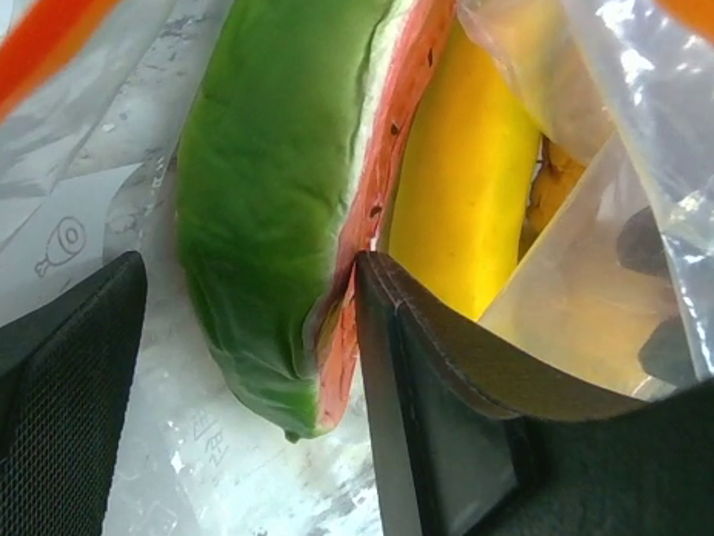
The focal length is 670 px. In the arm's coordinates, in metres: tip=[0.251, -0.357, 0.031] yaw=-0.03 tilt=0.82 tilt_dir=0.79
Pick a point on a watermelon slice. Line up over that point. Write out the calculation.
Watermelon slice: pixel (276, 159)
Where the gripper would land: (249, 265)
Error right in the picture ~ -0.001 m
Error up in the picture ~ 0.027 m
Picture right, in the arm's axes = (cos(yaw), sin(yaw)) = (cos(-0.03), sin(-0.03)) = (1.000, -0.030)
Picture up, in the arm's axes = (-sin(yaw), cos(yaw)) = (0.030, 1.000)
Move = error right * picture right + error up * picture up = -0.001 * (1.000, -0.030) + 0.027 * (0.030, 1.000) = (0.000, 0.027) m
New position = tip + move = (0.251, -0.357) + (0.000, 0.027) = (0.251, -0.330) m
Distance to move = sqrt(0.000**2 + 0.027**2) = 0.027 m
Lined up to begin with (within 0.02 m)? 0.027 >= 0.02, so no
